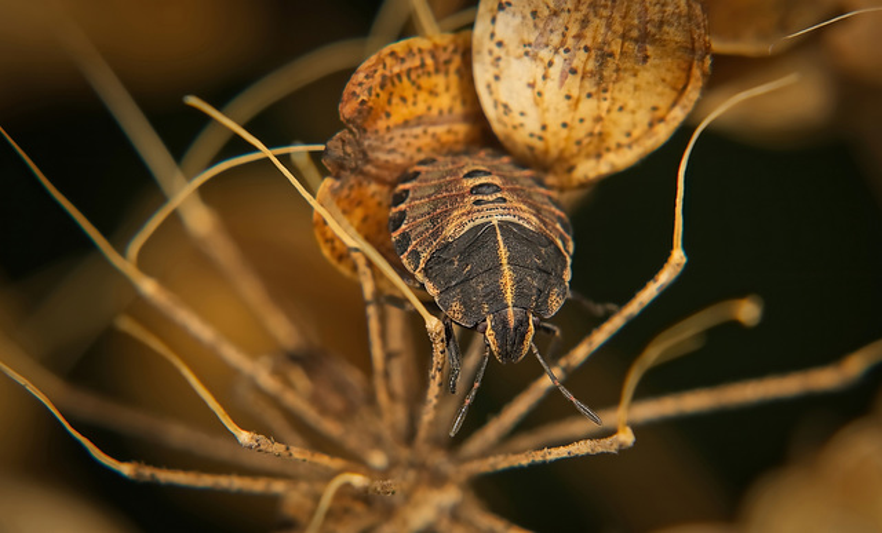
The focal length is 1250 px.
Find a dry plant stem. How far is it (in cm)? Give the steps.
Pixel: (624, 311)
Endpoints: (478, 455), (793, 75)
Size in pixels = √((793 − 478)² + (455 − 75)²) = 494 px
True size ≈ 1.4 cm
Distance = focal length × true size ÷ size in pixels = 1250 × 1.4 ÷ 494 = 3.5 cm
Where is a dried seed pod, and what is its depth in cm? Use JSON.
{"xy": [398, 131], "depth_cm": 3.4}
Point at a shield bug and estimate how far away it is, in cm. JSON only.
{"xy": [485, 254], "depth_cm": 3.1}
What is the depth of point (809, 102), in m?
0.041
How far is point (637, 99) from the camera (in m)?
0.033
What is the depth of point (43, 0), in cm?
4.1
